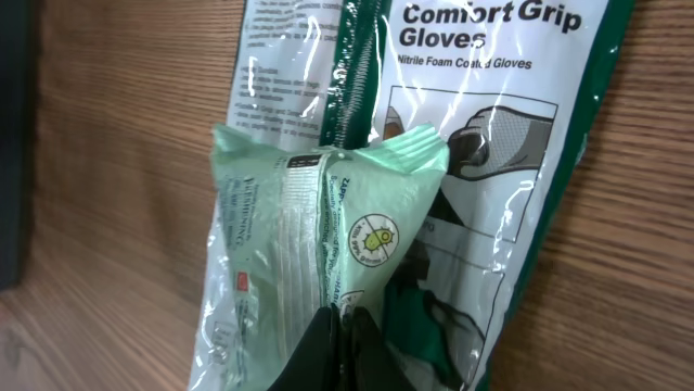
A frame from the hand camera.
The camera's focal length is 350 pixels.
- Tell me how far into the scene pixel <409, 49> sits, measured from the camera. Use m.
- 0.112 meters
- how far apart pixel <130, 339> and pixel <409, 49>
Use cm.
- 24.8 centimeters
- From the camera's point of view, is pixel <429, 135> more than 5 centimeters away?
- Yes
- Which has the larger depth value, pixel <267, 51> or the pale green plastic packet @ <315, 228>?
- Pixel <267, 51>
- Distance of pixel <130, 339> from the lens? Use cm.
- 23.2 centimeters
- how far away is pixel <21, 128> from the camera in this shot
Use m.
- 0.309 meters
